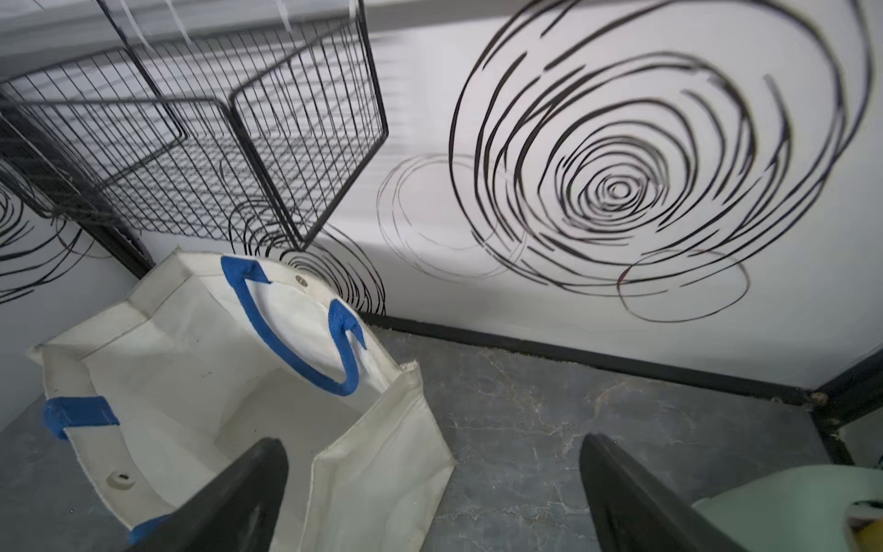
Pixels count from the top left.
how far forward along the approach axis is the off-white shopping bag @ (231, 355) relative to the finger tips 245 mm
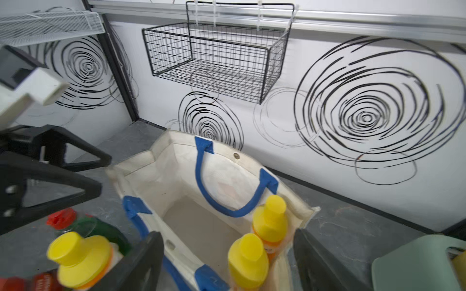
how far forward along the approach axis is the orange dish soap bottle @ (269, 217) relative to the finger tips 98 mm
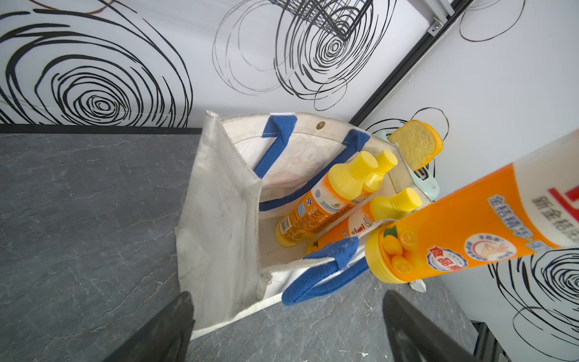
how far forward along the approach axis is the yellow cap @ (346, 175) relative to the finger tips 189 mm
